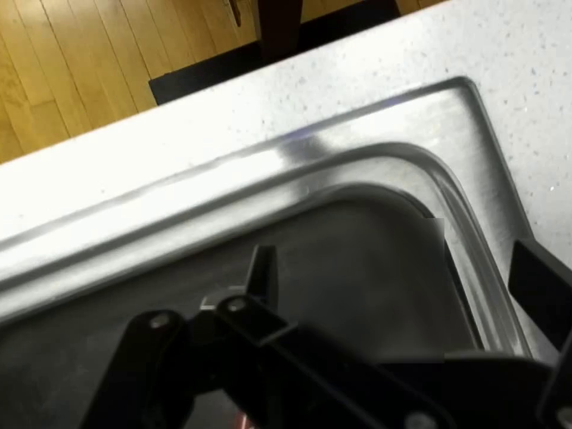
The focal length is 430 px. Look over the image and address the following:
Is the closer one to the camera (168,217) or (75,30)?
(168,217)

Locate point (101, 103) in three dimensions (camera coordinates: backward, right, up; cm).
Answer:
(-109.8, -45.3, 27.4)

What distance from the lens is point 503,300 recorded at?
0.255 metres

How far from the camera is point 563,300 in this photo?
0.123 meters

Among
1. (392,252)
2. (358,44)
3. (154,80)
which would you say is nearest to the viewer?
(358,44)

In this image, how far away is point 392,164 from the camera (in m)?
0.252

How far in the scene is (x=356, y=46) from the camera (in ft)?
0.809

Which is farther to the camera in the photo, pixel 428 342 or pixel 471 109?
pixel 428 342

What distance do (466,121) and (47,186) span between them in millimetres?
242

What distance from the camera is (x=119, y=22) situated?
107.9 cm

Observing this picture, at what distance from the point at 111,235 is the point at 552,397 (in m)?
0.229

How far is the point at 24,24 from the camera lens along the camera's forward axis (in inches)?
42.65

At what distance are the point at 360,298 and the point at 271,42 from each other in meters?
0.677

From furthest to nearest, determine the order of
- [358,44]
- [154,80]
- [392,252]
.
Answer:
[154,80] > [392,252] > [358,44]

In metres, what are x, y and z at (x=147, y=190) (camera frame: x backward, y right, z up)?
(-0.251, -0.078, 0.014)

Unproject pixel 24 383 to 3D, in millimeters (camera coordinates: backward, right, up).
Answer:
(-379, -218, -141)

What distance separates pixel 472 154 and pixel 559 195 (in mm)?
60

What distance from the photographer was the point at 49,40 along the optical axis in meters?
1.086

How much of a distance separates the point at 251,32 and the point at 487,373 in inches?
44.02

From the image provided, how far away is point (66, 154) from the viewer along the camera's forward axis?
0.821 feet

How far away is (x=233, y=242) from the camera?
377mm

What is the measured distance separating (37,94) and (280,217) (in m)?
1.073

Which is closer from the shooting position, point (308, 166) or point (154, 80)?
point (308, 166)
